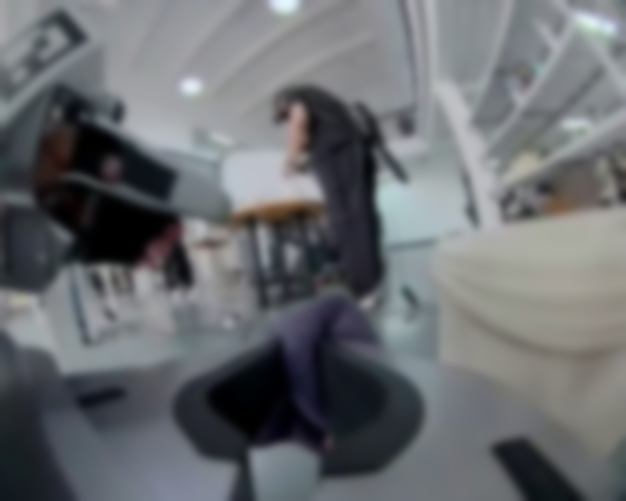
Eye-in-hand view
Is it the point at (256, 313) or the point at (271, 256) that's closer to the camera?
The point at (256, 313).

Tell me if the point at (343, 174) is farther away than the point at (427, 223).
No.

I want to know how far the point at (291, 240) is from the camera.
216 centimetres.

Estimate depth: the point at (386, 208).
539 centimetres.

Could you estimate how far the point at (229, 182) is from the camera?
511 centimetres.

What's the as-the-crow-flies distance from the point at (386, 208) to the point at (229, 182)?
488 centimetres.

